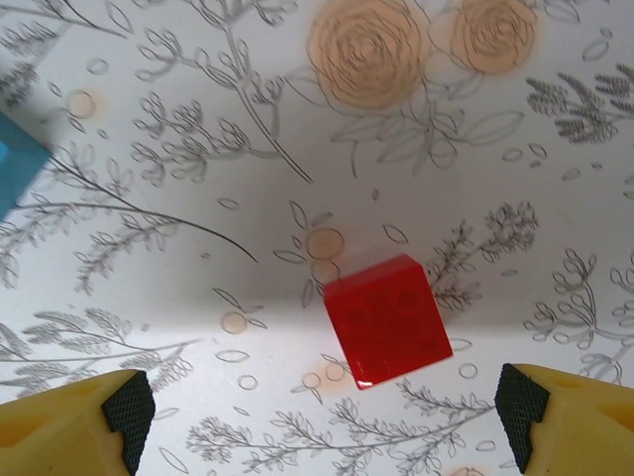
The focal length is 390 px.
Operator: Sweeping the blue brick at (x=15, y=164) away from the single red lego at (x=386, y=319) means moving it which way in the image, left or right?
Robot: left
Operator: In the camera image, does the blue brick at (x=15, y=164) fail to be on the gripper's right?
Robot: yes
